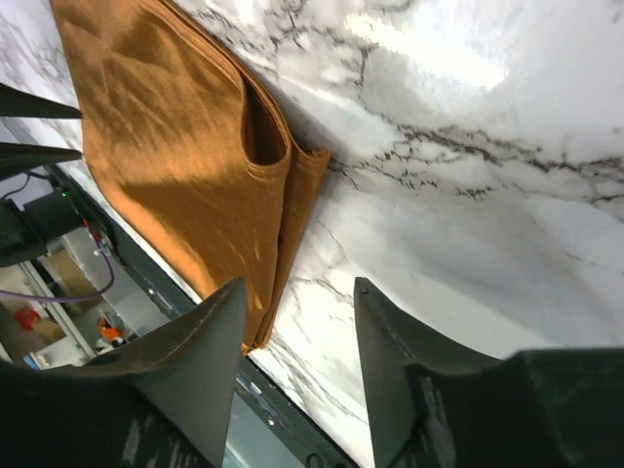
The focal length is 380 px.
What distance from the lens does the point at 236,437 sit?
69.1 centimetres

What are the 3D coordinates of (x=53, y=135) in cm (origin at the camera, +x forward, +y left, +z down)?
(47.7, 32.9, -12.7)

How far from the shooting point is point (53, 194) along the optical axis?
0.543m

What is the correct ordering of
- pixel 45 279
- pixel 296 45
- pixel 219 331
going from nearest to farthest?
pixel 219 331 → pixel 296 45 → pixel 45 279

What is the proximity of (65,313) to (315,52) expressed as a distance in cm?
261.3

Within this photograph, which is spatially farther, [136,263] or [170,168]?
[136,263]

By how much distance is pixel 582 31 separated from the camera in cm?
8.2

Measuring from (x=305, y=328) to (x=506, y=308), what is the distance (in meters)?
0.146

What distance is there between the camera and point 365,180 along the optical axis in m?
0.149

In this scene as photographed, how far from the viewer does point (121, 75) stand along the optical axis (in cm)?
24.0

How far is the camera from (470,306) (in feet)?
0.476

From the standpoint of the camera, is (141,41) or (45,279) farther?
(45,279)

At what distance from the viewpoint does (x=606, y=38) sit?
0.080 m

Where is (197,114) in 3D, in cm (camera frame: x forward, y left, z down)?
(20.3, 6.2, -6.5)

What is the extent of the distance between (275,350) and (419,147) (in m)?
0.241

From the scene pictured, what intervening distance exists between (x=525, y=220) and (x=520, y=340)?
0.050 m

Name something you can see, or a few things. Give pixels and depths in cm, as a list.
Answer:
- napkin [185,166]: 24.0 cm

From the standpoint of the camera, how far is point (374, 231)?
0.160m
